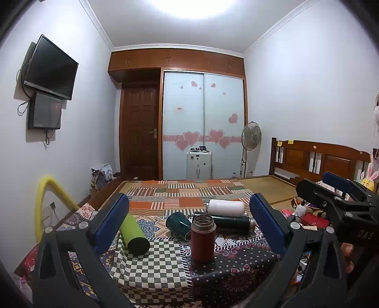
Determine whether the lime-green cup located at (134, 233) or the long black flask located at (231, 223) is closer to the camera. lime-green cup
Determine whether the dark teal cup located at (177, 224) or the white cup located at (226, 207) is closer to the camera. dark teal cup
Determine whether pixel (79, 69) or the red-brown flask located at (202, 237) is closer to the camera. red-brown flask located at (202, 237)
